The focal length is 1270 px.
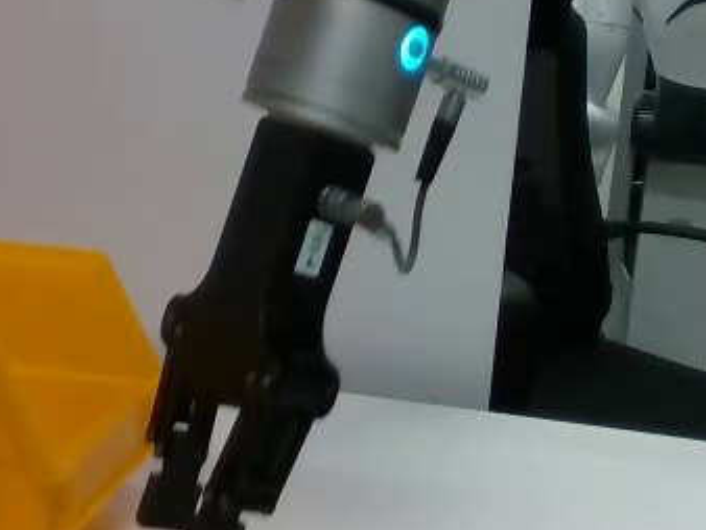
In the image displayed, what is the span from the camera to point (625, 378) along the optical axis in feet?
6.353

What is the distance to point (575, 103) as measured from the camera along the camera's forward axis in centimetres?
204.4

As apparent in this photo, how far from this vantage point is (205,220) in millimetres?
873

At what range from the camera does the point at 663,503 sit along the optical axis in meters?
0.680

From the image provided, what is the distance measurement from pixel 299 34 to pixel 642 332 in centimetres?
218.1

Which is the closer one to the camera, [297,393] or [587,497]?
[297,393]

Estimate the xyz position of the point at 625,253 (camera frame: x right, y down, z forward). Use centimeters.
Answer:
(55.5, -2.3, 256.2)

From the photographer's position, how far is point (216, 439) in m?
0.735

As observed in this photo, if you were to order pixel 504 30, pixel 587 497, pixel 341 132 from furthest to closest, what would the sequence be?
pixel 504 30
pixel 587 497
pixel 341 132

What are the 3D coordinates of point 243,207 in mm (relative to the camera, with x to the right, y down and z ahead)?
(-40, -21, 473)

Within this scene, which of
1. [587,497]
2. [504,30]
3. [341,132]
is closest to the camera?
[341,132]

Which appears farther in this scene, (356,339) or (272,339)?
(356,339)

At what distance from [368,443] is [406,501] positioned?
8.8 cm

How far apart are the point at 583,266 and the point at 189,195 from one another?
126.0cm

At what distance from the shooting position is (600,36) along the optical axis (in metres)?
2.330

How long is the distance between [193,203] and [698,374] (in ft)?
4.323

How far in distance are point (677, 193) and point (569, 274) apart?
0.585 metres

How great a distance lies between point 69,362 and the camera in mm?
636

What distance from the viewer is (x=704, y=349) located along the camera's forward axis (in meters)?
2.536

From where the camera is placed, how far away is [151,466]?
68.5cm

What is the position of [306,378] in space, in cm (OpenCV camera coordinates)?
(-1.7, 4.2, 47.0)

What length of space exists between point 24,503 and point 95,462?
4.2 centimetres

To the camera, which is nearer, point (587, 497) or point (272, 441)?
point (272, 441)
